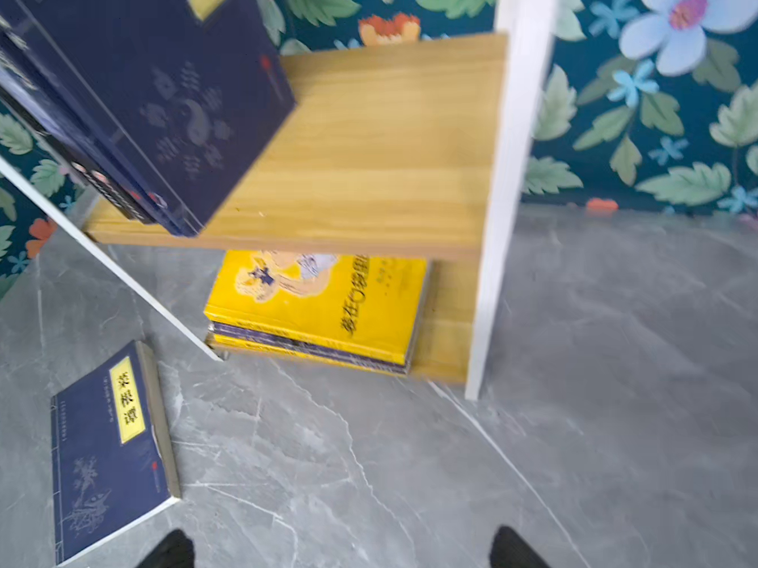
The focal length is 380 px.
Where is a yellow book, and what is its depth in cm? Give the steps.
Location: (344, 303)
Endpoints: (217, 277), (418, 314)
Apparent size = √((418 - 217)² + (314 - 277)²) = 204 px
Real size ≈ 20.9 cm
Distance = focal length · real size / apparent size = 380 · 20.9 / 204 = 38.9 cm
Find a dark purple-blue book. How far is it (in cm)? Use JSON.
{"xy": [113, 461], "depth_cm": 40.7}
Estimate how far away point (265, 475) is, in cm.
38.0
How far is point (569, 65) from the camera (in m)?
0.36
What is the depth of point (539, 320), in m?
0.40
